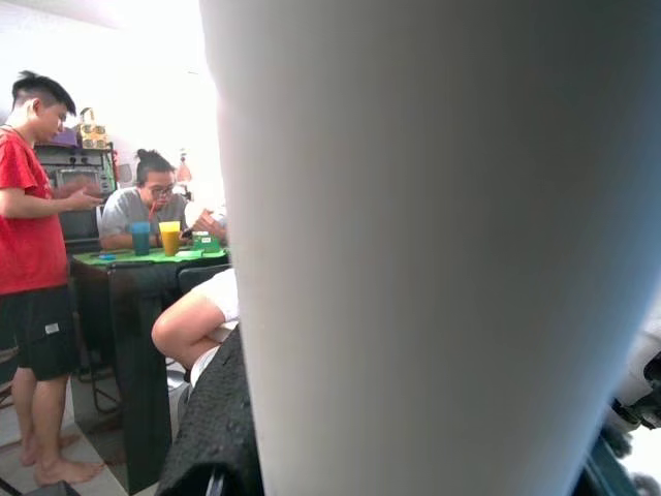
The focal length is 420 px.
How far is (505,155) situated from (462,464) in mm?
44

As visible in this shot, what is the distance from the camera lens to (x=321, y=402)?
6.1cm

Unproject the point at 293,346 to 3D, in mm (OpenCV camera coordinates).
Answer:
(-6, 15, 62)

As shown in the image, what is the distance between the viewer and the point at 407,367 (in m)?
0.056

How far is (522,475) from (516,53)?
0.190 ft

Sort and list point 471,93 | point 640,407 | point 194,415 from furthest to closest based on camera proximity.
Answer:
point 640,407 > point 194,415 > point 471,93

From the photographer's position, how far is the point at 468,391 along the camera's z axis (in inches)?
2.24

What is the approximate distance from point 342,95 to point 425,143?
1.1cm

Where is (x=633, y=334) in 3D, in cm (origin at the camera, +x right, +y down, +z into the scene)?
(4.4, 1.3, 6.1)

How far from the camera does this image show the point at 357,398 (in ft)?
0.196

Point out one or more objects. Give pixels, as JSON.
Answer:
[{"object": "table", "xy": [134, 259]}]

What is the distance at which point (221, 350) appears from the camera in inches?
3.35

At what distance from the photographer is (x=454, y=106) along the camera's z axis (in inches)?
1.81

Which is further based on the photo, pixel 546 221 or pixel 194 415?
pixel 194 415

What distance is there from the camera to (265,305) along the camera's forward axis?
2.49 inches

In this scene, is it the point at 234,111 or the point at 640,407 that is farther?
the point at 640,407

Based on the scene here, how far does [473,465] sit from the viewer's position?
0.061 m
